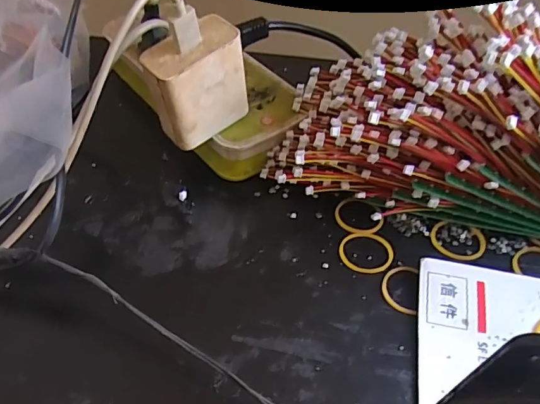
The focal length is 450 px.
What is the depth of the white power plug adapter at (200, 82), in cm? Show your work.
Edge pixels: (153, 105), (243, 58)
Physical size ~ 6.1 cm
Apparent size = sqrt((243 - 153)**2 + (105 - 58)**2) = 102 px
Distance = focal length * physical size / apparent size = 450 * 6.1 / 102 = 26.9 cm
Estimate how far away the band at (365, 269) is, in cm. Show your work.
Edge pixels: (337, 253), (393, 253)
Physical size ~ 3.3 cm
Apparent size = 393 - 337 = 56 px
Distance = focal length * physical size / apparent size = 450 * 3.3 / 56 = 26.5 cm
